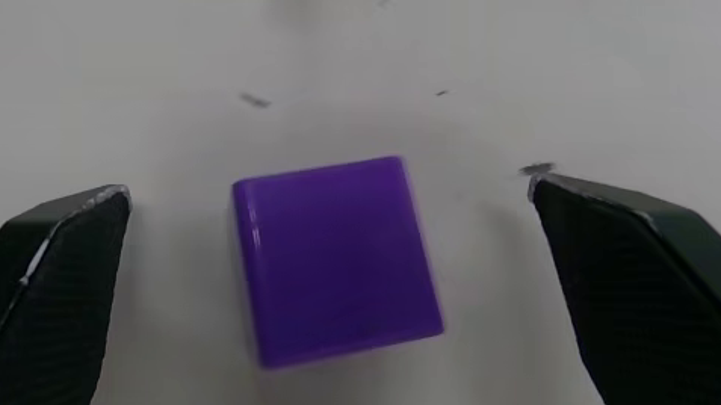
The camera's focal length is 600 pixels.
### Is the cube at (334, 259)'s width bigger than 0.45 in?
Yep.

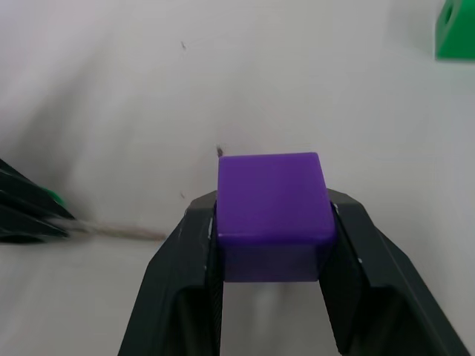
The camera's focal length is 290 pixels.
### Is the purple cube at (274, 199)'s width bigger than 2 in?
Nope.

